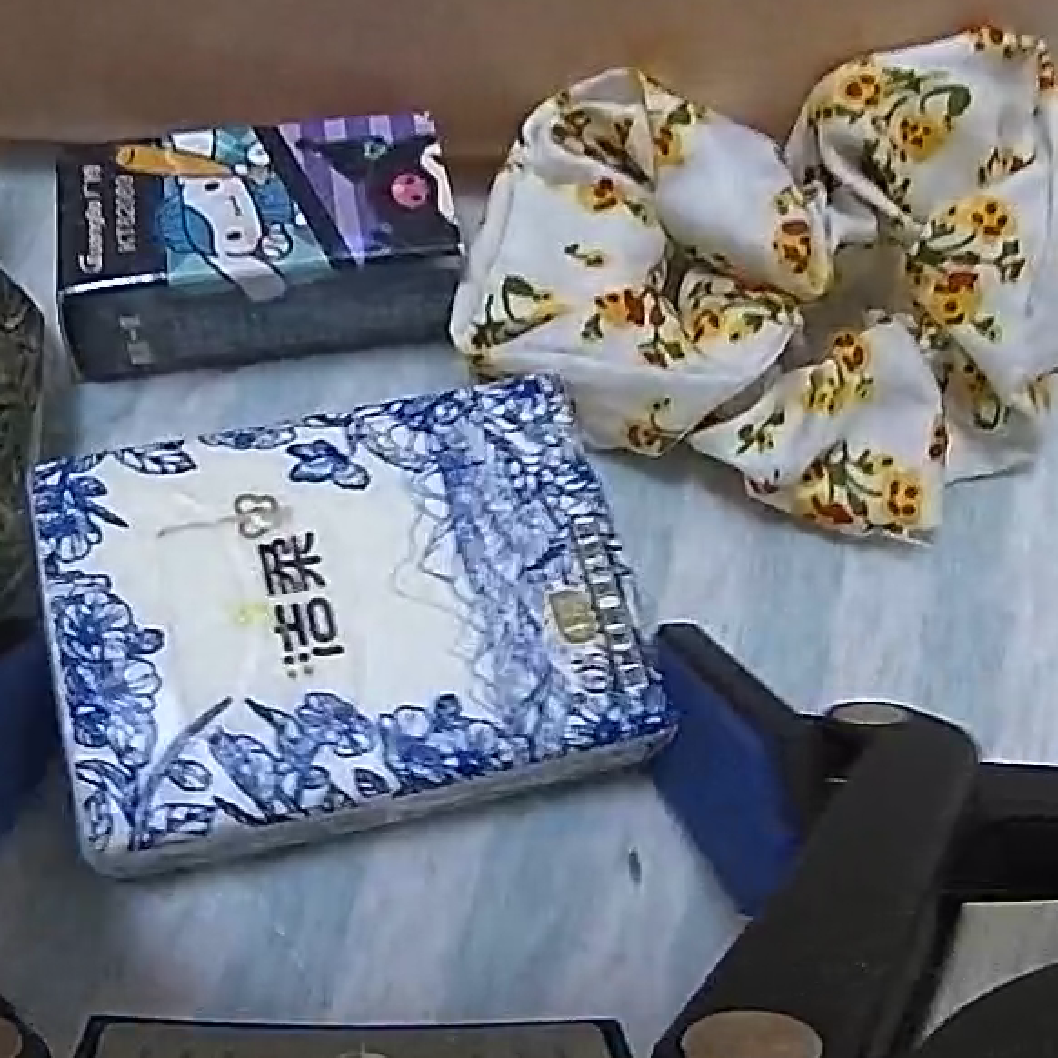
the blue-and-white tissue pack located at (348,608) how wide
6.2 cm

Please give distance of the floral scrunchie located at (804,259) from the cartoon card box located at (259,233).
6.8 cm

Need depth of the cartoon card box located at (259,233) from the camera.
16.6 cm

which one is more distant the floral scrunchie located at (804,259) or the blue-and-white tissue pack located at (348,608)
the floral scrunchie

